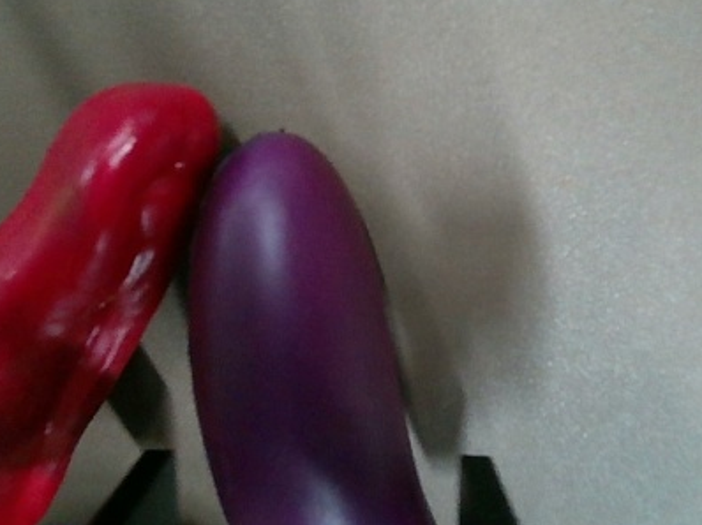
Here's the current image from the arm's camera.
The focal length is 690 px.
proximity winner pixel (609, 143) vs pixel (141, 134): Pixel (141, 134)
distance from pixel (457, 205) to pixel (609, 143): 3.2 centimetres
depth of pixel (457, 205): 14.0 centimetres
